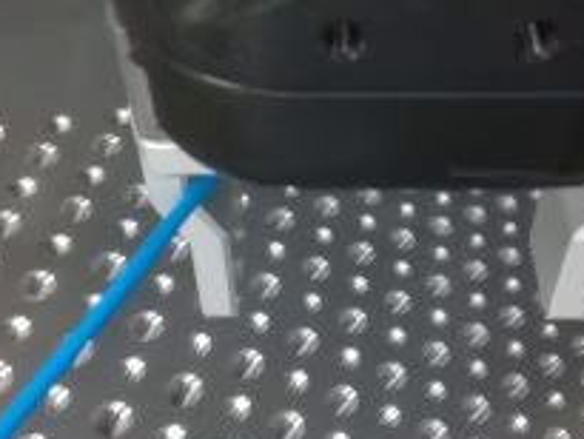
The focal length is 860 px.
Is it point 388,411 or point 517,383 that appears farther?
point 517,383

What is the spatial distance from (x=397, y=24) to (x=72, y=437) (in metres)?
0.145

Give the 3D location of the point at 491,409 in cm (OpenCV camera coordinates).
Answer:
(5.9, 5.6, 25.3)

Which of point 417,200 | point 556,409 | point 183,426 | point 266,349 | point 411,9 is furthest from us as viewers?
point 417,200

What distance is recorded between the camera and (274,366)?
0.231 metres

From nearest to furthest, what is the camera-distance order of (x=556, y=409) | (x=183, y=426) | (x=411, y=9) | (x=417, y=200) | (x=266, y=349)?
1. (x=411, y=9)
2. (x=183, y=426)
3. (x=266, y=349)
4. (x=556, y=409)
5. (x=417, y=200)

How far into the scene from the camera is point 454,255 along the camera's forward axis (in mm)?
292

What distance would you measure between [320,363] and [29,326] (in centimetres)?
7.7

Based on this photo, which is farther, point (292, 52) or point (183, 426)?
point (183, 426)

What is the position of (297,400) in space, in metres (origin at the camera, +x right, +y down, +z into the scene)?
(0.001, 0.048, 0.226)

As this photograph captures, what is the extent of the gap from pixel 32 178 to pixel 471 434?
0.464ft

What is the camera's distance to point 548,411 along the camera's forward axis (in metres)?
0.261

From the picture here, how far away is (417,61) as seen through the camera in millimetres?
84

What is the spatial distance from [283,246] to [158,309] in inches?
1.95

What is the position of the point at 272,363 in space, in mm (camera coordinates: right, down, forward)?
(-5, 39, 231)

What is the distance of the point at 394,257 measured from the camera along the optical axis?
27.9cm

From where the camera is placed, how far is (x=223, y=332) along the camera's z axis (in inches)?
9.10

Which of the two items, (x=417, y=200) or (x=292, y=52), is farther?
(x=417, y=200)

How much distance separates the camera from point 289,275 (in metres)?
0.254

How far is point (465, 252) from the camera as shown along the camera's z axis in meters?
0.295

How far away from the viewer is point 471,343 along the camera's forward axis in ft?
0.876

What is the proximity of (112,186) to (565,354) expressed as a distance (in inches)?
6.09

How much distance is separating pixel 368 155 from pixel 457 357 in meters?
0.178
